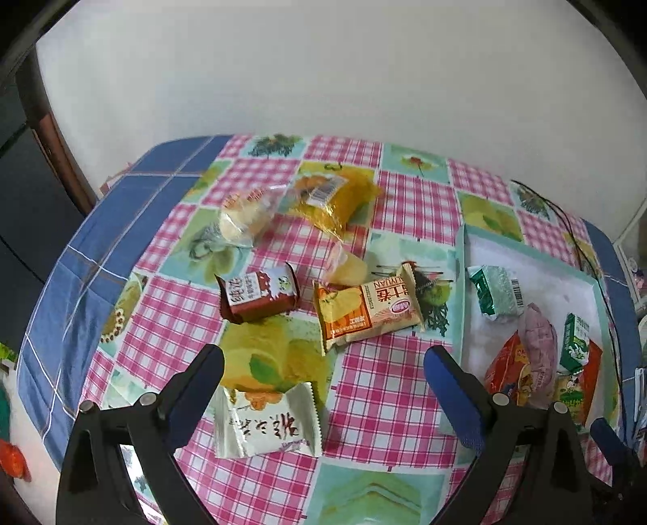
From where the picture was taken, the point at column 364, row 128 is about 382 mm away.
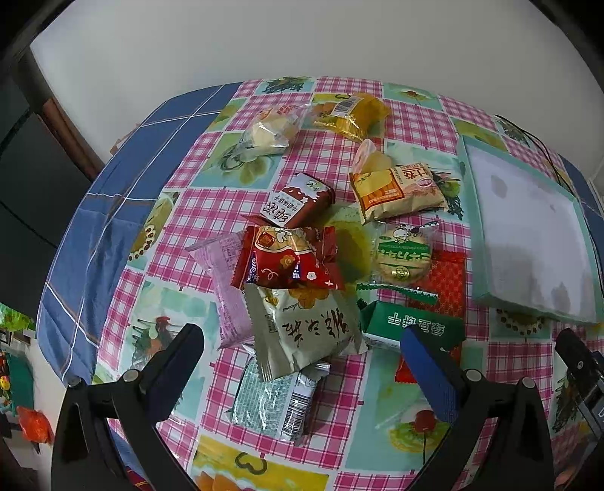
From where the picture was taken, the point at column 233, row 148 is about 295 mm away.
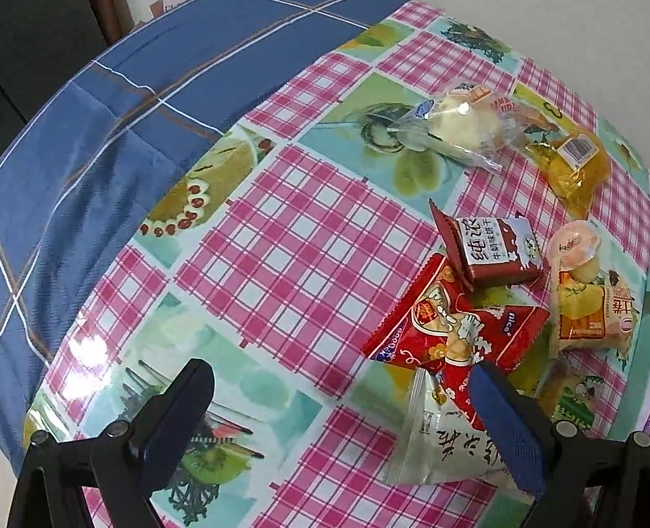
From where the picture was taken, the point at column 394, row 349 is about 157 mm away.
